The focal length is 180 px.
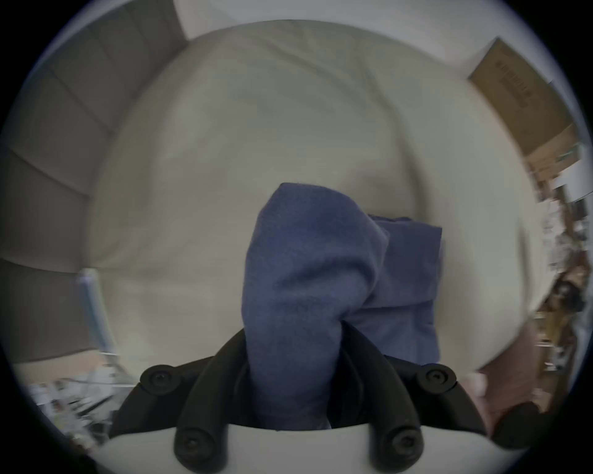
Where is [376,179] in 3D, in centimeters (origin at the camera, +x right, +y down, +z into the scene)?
(9.5, -7.0, 19.0)

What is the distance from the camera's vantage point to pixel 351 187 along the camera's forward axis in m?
0.189

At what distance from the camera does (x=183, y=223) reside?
19.0cm

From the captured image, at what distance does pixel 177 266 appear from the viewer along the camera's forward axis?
7.17 inches

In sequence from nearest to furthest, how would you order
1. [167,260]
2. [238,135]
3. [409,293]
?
[409,293] → [167,260] → [238,135]

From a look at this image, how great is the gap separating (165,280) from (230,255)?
0.103 meters

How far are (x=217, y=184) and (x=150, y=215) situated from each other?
0.389ft

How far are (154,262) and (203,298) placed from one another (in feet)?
0.303

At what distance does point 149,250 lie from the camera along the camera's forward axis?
187mm

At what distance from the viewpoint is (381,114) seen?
0.696 feet

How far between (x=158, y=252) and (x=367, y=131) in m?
0.329

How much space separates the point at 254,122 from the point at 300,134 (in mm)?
70

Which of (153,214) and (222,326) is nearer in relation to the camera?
(222,326)

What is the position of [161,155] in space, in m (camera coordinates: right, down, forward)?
(-0.223, -0.135, 0.212)

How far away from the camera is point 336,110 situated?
213 mm

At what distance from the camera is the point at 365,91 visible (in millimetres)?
225

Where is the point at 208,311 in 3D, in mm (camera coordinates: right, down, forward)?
(-100, 83, 173)

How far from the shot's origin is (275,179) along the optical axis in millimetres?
194

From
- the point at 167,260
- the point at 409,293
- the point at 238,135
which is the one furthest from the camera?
the point at 238,135

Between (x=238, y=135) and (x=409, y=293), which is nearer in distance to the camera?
(x=409, y=293)

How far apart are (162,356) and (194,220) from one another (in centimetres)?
20.8

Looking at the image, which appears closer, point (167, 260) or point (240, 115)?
point (167, 260)

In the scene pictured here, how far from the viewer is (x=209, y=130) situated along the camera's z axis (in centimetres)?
21.4
